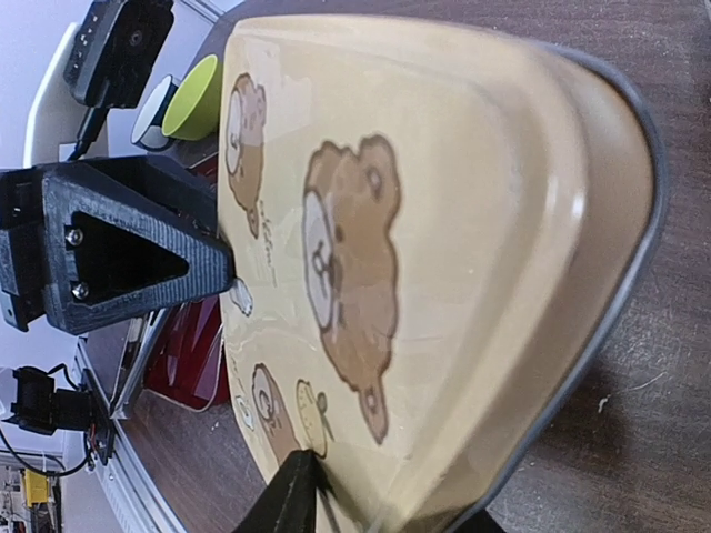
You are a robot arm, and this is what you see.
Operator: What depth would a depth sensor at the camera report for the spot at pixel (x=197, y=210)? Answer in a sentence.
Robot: Judging by eye, the spot at pixel (x=197, y=210) is 5.9 inches from the camera.
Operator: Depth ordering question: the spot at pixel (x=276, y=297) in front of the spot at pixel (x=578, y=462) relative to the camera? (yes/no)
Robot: Yes.
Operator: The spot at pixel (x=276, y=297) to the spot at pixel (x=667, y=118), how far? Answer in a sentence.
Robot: The spot at pixel (x=276, y=297) and the spot at pixel (x=667, y=118) sit about 7.8 inches from each other.
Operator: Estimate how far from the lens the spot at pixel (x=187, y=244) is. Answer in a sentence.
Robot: The distance from the camera to the spot at pixel (x=187, y=244) is 4.5 inches.
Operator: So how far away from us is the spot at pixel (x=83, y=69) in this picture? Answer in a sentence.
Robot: Looking through the camera, the spot at pixel (x=83, y=69) is about 4.2 inches away.
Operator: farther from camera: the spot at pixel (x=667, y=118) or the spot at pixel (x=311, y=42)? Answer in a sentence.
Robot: Between the spot at pixel (x=311, y=42) and the spot at pixel (x=667, y=118), the one that lies farther from the camera is the spot at pixel (x=667, y=118).
